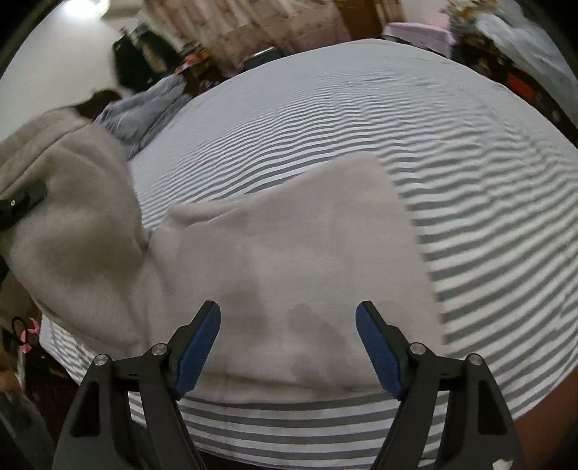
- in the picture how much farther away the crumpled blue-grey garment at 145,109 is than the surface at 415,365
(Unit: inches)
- ~28.7 in
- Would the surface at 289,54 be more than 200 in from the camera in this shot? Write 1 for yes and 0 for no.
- 0
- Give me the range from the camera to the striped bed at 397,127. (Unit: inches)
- ~10.6 in
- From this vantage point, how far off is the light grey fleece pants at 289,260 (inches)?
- ~7.5 in
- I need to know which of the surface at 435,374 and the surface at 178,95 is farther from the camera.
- the surface at 178,95
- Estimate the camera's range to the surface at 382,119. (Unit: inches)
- ~11.5 in
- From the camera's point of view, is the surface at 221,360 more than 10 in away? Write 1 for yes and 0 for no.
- 0
